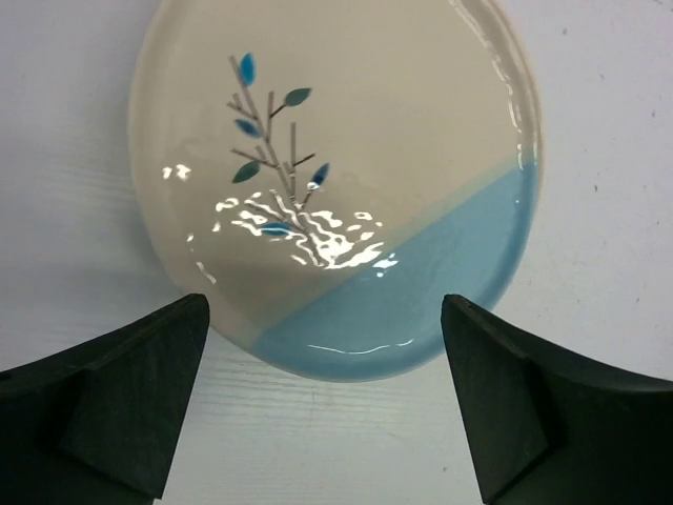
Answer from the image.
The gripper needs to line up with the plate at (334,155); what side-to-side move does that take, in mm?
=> It's 4 mm to the right.
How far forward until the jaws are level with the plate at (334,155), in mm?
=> Around 86 mm to go.
